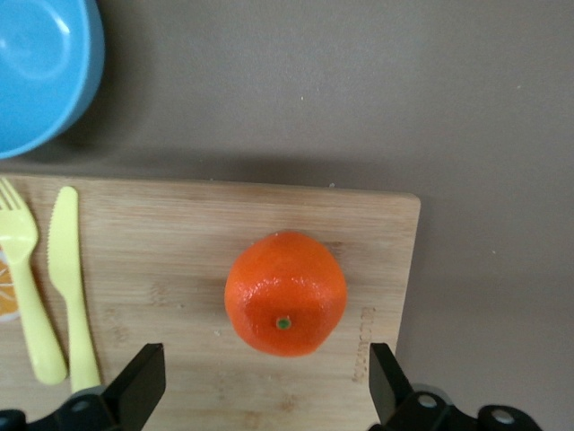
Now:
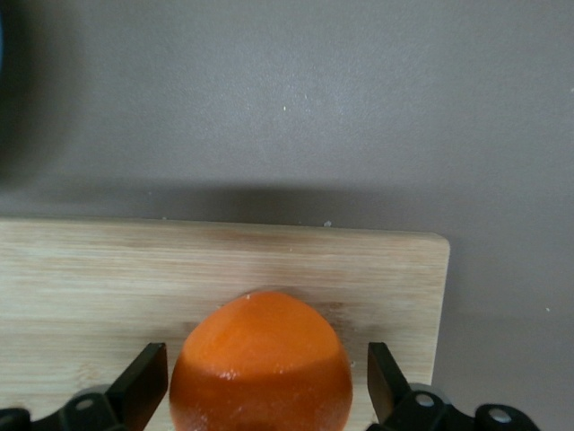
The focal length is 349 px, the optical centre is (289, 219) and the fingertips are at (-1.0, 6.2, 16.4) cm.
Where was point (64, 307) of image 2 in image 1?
[142, 242]
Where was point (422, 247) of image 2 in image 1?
[400, 203]
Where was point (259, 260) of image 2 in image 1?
[282, 211]
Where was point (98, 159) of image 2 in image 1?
[162, 134]
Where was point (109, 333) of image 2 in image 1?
[174, 261]
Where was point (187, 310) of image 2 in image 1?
[230, 246]
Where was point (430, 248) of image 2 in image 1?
[405, 203]
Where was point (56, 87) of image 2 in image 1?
[132, 80]
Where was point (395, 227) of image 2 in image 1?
[382, 188]
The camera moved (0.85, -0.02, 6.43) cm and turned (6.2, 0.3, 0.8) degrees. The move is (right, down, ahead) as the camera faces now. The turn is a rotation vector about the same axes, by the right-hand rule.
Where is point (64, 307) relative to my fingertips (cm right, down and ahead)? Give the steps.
Same point in image 1: (142, 242)
Lens distortion: small
Without the rotation = (142, 242) rotated by (-6.2, -0.3, -0.8) degrees = (138, 283)
Disparity in x = 138 - 64 = 74 px
Pixels from centre = 138 - 289 = -151 px
Depth = (focal length × move right - pixels from centre × move ahead) / disparity = (349 × 0.85 - (-151) × 6.43) / 74 = (296.65 - (-970.93)) / 74 = 1267.58 / 74 = 17.1 cm
Right of the camera ≈ -11.2 cm
Down from the camera ≈ 4.4 cm
From the fingertips = (right, down, depth) - fingertips = (-11.2, 4.4, 17.1) - (-1.0, 6.2, 16.4) = (-10.2, -1.8, 0.7) cm
Between the fingers? no
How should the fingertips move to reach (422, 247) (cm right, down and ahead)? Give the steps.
Same point in image 1: (400, 203)
Lens distortion: small
Without the rotation = (400, 203) rotated by (-6.2, -0.3, -0.8) degrees = (398, 239)
Disparity in x = 398 - 422 = -24 px
Pixels from centre = 398 - 289 = 109 px
Depth = (focal length × move right - pixels from centre × move ahead) / disparity = (349 × 0.85 - 109 × 6.43) / (-24) = (296.65 - 700.87) / (-24) = -404.22 / (-24) = 16.8 cm
Right of the camera = (x - centre x) × depth / focal length = (422 - 289) × 16.8 / 349 = 6.4 cm
Down from the camera = (y - centre y) × depth / focal length = (247 - 219) × 16.8 / 349 = 1.3 cm
From the fingertips = (right, down, depth) - fingertips = (6.4, 1.3, 16.8) - (-1.0, 6.2, 16.4) = (7.4, -4.9, 0.4) cm
Between the fingers? no
